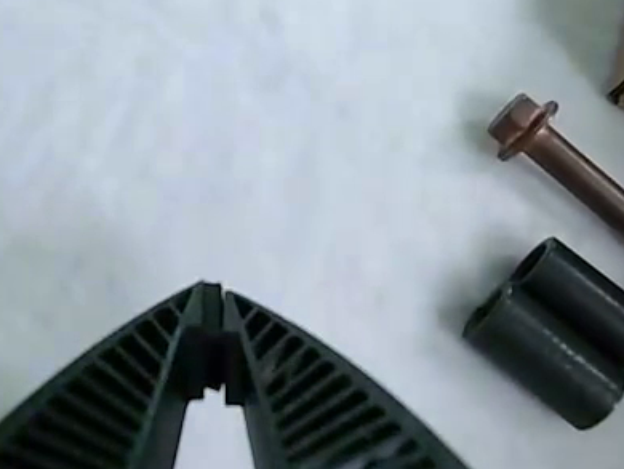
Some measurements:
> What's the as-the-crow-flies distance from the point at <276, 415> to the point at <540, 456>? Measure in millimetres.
It comes to 99 millimetres.
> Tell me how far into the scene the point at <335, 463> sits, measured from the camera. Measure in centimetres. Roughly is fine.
I'd estimate 9 centimetres.
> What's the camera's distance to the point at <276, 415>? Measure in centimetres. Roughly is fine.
Around 10 centimetres.
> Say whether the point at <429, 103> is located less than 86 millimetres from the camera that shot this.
No.
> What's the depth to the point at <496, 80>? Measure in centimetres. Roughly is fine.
The camera is 21 centimetres from the point at <496, 80>.
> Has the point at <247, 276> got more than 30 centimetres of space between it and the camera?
No.
